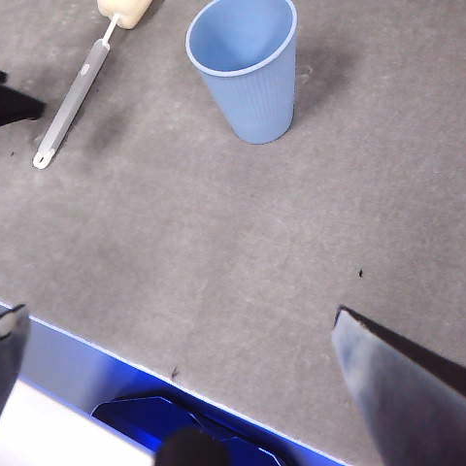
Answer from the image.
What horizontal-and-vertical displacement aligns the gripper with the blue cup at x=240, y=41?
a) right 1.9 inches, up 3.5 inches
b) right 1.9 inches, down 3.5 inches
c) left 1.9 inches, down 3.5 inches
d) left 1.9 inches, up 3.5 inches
a)
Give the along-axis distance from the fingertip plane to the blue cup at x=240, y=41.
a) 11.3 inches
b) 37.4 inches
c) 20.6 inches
a)
